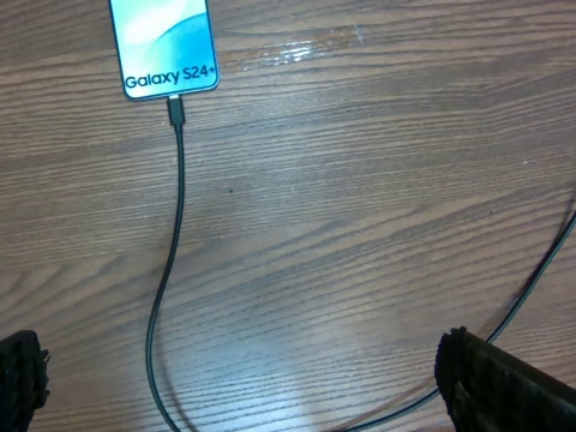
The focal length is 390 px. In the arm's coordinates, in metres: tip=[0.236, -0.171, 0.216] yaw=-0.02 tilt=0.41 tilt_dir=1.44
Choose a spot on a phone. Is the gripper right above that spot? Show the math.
Phone: pixel (162, 28)
Spot straight below the gripper: (218, 243)
Offset right in the image ≈ -0.045 m
Offset up in the image ≈ 0.166 m
Image right, in the arm's axes = (cos(yaw), sin(yaw)) = (cos(-0.02), sin(-0.02)) = (1.000, -0.020)
Image up, in the arm's axes = (-sin(yaw), cos(yaw)) = (0.020, 1.000)
Move = offset right × image right + offset up × image up = -0.045 × (1.000, -0.020) + 0.166 × (0.020, 1.000) = (-0.042, 0.167) m
New position = tip + move = (0.236, -0.171) + (-0.042, 0.167) = (0.194, -0.004) m
Length of the move = √((-0.042)² + 0.167²) = 0.172 m
Lined up (within 0.02 m)? 0.172 ≥ 0.02, so no
